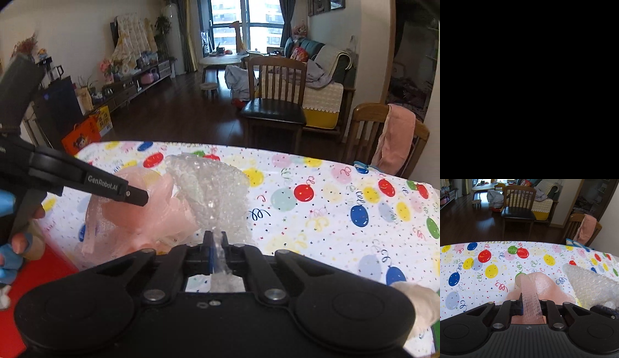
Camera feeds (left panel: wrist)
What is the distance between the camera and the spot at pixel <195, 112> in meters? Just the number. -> 2.36
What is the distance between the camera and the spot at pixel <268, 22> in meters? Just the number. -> 3.18
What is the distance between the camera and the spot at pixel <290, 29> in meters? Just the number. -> 3.03
